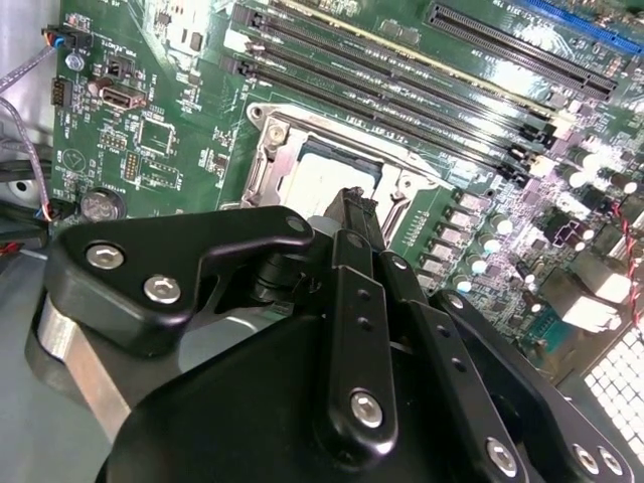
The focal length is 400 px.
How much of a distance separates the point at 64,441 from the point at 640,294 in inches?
10.57

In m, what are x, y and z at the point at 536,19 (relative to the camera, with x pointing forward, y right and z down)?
(0.169, 0.093, -0.094)

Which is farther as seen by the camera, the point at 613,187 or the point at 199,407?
the point at 613,187

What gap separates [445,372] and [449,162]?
5.61 inches

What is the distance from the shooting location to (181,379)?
0.208ft

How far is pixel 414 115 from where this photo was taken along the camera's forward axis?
18.8 cm

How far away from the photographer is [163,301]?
70 mm

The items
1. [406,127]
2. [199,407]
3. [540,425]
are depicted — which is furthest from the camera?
[406,127]

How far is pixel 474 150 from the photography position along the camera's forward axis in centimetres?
19.4

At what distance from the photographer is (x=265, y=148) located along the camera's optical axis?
19.7 cm

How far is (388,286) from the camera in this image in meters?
0.112

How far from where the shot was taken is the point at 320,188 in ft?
0.659

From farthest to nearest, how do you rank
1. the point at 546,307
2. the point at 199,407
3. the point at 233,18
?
the point at 546,307
the point at 233,18
the point at 199,407

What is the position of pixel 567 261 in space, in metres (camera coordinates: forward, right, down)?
(0.223, 0.139, 0.012)

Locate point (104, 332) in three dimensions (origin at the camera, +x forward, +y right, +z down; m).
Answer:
(0.069, -0.038, 0.016)

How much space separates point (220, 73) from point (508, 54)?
5.10 inches

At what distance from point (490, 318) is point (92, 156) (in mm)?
245

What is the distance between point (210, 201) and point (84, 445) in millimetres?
123

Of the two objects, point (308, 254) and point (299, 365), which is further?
point (308, 254)

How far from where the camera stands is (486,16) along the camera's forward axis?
0.169 meters

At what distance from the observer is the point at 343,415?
2.37 inches

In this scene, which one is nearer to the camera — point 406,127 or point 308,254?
point 308,254

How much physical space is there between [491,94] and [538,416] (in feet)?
0.476
